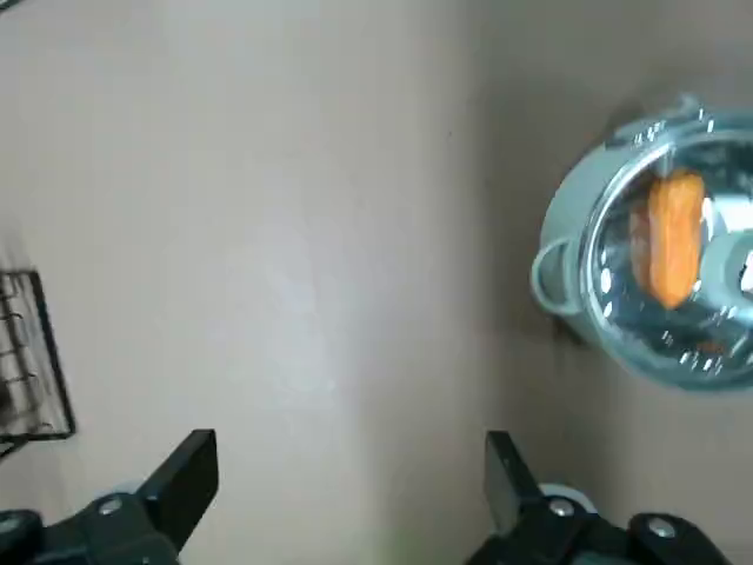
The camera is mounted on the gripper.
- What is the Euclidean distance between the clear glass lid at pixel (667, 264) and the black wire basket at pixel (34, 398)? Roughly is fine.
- About 31 inches apart.
